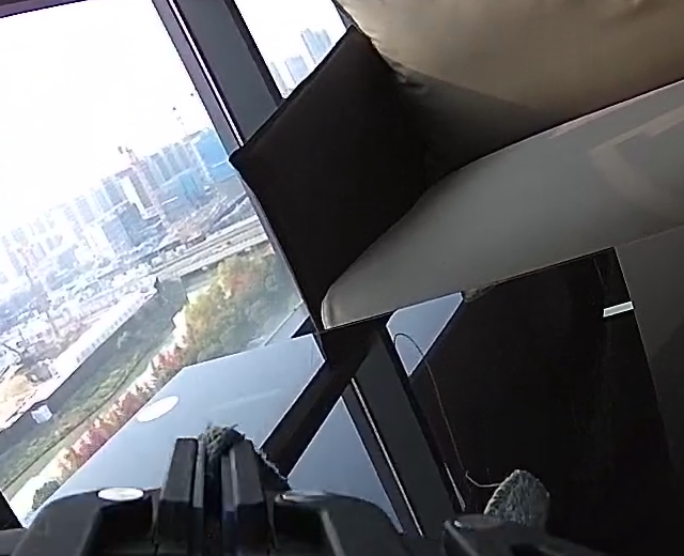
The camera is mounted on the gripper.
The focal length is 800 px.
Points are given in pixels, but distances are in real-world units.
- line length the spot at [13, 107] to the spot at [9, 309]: 0.49 m
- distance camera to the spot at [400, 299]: 0.91 m
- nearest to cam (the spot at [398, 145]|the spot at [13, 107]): the spot at [398, 145]
